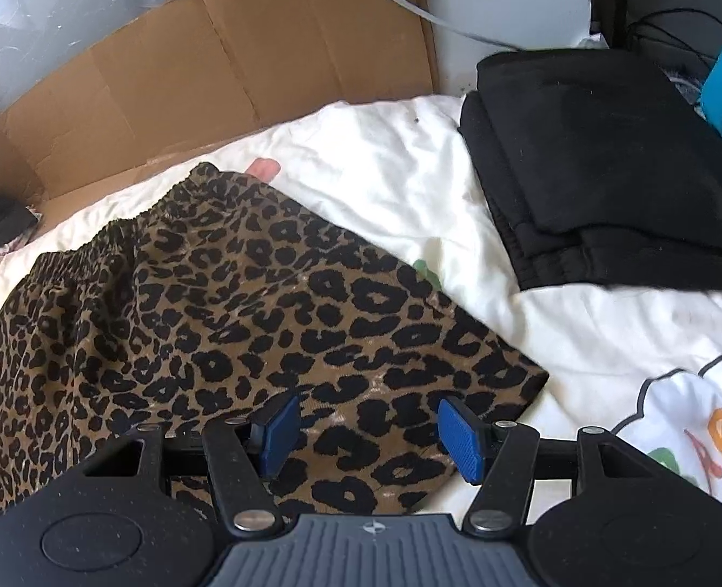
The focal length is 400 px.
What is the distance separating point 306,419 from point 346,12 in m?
0.406

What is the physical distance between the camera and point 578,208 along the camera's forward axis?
0.241m

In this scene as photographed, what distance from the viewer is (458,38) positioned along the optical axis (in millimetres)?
381

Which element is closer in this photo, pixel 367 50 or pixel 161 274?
pixel 161 274

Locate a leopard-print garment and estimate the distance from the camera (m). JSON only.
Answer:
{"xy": [229, 321], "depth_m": 0.276}

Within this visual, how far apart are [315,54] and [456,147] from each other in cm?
21.6

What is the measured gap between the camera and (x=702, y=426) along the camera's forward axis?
16.7 centimetres

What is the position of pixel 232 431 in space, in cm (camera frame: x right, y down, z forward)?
(-3.1, 3.3, 8.9)

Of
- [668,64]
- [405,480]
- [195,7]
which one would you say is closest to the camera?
[405,480]

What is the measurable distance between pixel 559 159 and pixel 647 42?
0.474 metres

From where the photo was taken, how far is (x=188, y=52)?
41.0cm

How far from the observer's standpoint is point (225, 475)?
0.229 ft

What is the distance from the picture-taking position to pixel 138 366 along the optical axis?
286 mm

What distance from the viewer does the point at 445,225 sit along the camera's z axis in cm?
30.0

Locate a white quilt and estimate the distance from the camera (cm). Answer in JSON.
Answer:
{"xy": [597, 331], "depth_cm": 22.6}

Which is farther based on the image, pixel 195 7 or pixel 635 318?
pixel 195 7

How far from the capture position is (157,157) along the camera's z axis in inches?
21.55

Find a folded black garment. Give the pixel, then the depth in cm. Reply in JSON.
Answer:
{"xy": [613, 175], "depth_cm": 24.4}

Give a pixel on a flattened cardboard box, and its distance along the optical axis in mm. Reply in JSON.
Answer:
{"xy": [218, 72], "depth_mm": 434}

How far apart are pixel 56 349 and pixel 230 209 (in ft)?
0.741

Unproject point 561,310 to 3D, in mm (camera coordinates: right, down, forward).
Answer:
(131, 11, 239)
